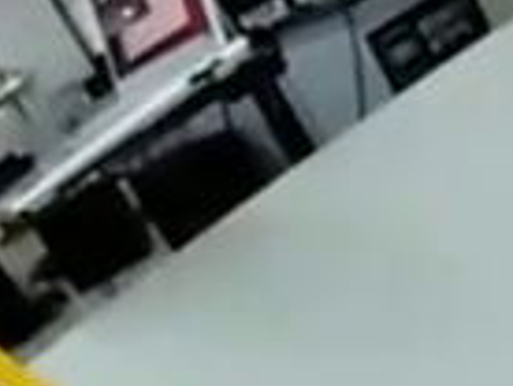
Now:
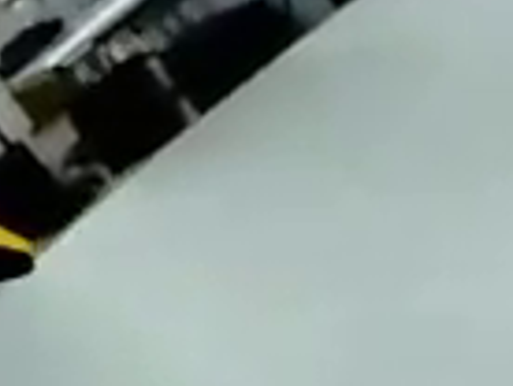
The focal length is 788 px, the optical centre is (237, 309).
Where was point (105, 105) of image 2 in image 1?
[74, 222]
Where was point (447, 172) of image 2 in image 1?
[353, 354]
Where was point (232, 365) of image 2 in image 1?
out of view
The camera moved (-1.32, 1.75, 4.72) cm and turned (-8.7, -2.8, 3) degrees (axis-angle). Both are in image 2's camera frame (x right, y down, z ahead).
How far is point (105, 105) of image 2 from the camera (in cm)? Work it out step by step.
In image 1: (74, 222)
Lens distortion: too large to triangulate
Estimated depth ≈ 316.1 cm
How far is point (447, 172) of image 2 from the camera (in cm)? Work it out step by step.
In image 1: (353, 354)
Lens distortion: too large to triangulate
Estimated depth ≈ 29.2 cm
